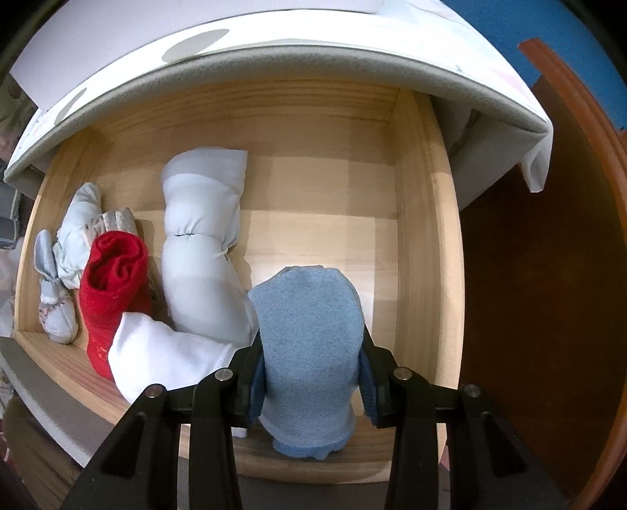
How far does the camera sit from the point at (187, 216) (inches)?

6.3 in

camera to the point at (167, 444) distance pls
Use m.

0.047 m

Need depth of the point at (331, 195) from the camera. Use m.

0.208 m

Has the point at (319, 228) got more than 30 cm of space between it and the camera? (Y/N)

N

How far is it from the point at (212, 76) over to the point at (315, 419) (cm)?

16.3 cm

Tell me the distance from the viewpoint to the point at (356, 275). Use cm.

19.2 cm

